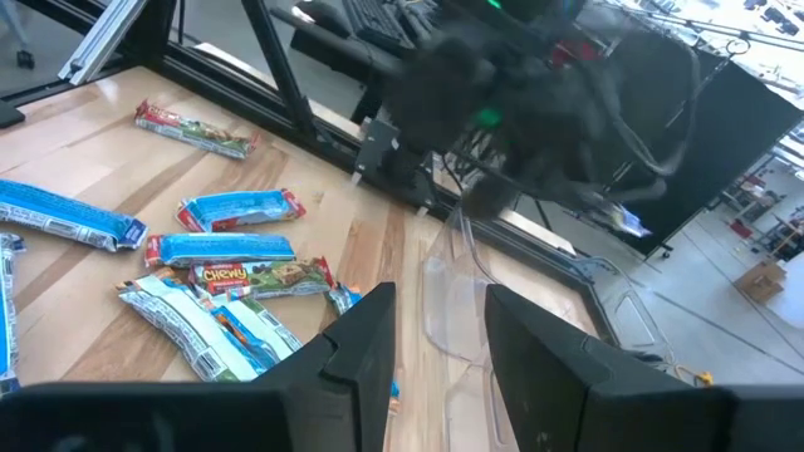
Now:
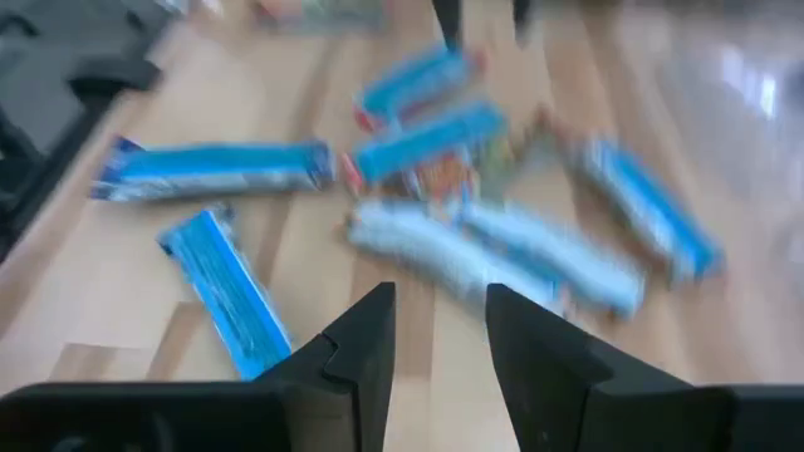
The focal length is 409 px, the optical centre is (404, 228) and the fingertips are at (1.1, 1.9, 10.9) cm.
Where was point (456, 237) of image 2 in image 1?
[210, 320]
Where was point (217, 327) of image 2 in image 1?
out of view
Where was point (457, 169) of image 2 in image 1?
[238, 274]
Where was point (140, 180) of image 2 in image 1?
out of view
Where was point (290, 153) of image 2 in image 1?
[106, 218]
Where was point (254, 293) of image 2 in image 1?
[3, 310]
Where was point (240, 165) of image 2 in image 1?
[52, 210]
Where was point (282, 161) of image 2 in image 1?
[94, 221]
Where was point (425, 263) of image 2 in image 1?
[176, 330]
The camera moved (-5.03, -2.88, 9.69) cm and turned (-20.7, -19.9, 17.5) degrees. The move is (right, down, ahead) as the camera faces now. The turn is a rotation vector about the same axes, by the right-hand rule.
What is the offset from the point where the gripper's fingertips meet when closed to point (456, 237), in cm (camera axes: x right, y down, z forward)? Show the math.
Same point in image 1: (210, 320)
Lens distortion: small
Without the rotation = (210, 320) rotated by (20.7, 19.9, -17.5) degrees = (378, 197)
Parallax in x = 378 − 456 = -78 px
Pixels from centre = 378 − 404 = -26 px
Depth = (focal length × move right − pixels from centre × move ahead) / parallax = (409 × (-5.03) − (-26) × 9.69) / (-78) = (-2057.27 − (-251.94)) / (-78) = -1805.33 / (-78) = 23.1 cm
Right of the camera = (x − centre x) × depth / focal length = (456 − 404) × 23.1 / 409 = 2.9 cm
Down from the camera = (y − centre y) × depth / focal length = (237 − 228) × 23.1 / 409 = 0.5 cm
Offset = (right, down, depth) − fingertips = (2.9, 0.5, 23.1) − (1.1, 1.9, 10.9) = (1.8, -1.4, 12.2) cm
Between the fingers? no
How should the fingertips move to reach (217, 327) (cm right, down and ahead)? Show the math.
Same point in image 1: out of view, so can't triangulate
Depth ≈ 18.7 cm
Right of the camera = (x − centre x) × depth / focal length = (217 − 404) × 18.7 / 409 = -8.5 cm
Down from the camera = (y − centre y) × depth / focal length = (327 − 228) × 18.7 / 409 = 4.5 cm
Offset = (right, down, depth) − fingertips = (-8.5, 4.5, 18.7) − (1.1, 1.9, 10.9) = (-9.6, 2.6, 7.8) cm
Between the fingers? no
